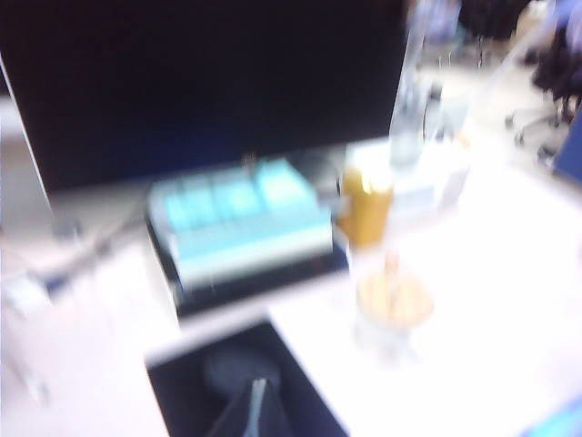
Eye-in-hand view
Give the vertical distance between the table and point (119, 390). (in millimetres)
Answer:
0 millimetres
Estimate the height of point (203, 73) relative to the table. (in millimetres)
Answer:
321 millimetres
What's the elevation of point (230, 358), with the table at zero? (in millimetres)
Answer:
37 millimetres
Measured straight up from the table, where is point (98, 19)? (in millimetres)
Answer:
385 millimetres
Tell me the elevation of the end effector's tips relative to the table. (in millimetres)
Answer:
392 millimetres
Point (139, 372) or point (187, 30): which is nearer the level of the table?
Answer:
point (139, 372)
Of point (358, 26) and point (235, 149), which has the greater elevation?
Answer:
point (358, 26)
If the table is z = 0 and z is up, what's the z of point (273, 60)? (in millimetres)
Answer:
331 millimetres
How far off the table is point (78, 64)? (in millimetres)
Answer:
341 millimetres
